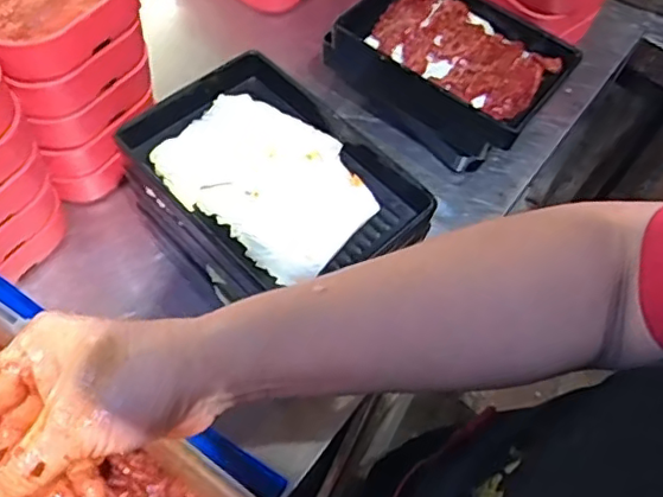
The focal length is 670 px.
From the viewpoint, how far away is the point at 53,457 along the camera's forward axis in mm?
281

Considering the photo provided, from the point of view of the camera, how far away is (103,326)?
297 mm

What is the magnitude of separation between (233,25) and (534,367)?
1.688 feet

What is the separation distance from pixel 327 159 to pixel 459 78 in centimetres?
17.0

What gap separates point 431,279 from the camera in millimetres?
322

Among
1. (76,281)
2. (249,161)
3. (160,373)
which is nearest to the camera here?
(160,373)

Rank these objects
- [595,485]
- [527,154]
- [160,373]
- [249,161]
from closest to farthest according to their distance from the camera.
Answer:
[595,485] → [160,373] → [249,161] → [527,154]

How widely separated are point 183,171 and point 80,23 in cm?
12.7

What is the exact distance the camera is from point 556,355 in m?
0.324

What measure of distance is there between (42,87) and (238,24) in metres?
0.291

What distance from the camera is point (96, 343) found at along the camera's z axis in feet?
0.952

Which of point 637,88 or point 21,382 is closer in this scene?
point 21,382

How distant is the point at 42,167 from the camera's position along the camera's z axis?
0.498 meters

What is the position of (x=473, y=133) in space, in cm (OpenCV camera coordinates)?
(11.7, -9.5, 54.7)

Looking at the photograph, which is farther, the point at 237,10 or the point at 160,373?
the point at 237,10

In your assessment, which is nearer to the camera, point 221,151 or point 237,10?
point 221,151

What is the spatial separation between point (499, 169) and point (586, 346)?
32.5 cm

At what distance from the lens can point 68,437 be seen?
0.279 meters

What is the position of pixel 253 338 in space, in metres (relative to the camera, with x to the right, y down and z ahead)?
(-0.035, 0.040, 0.301)

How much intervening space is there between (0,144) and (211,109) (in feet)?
0.473

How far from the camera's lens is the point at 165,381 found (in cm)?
28.8

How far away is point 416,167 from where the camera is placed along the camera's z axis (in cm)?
62.1

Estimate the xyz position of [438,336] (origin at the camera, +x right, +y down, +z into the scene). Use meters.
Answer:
(0.050, 0.040, 0.316)
